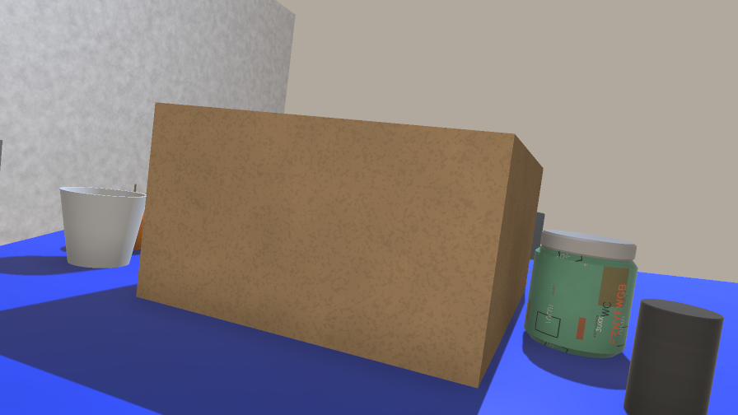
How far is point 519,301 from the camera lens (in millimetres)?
626

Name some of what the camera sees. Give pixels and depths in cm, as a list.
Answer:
- cylinder (672,359): 30.9 cm
- jar (581,293): 43.4 cm
- cup (100,225): 52.1 cm

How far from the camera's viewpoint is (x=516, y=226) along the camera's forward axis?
44.2cm

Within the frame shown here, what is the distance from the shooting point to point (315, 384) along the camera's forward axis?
0.314 m

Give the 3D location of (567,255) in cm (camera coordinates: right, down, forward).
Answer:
(17.2, 4.2, 44.4)

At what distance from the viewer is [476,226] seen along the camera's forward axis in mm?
340

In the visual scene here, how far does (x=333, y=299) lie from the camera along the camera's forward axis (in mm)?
379

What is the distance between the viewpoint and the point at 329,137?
1.241 ft

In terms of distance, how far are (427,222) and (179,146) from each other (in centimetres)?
22.2

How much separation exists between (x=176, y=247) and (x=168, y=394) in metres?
0.176

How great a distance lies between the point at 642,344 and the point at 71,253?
52.5cm

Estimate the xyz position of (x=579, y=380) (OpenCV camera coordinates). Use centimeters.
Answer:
(15.7, 12.9, 38.2)

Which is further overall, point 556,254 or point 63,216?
point 63,216

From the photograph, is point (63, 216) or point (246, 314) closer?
point (246, 314)

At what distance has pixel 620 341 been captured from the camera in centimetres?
44.3

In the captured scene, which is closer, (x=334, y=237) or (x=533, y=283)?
(x=334, y=237)

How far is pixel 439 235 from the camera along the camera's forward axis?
349mm

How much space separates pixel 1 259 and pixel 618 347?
0.595 m
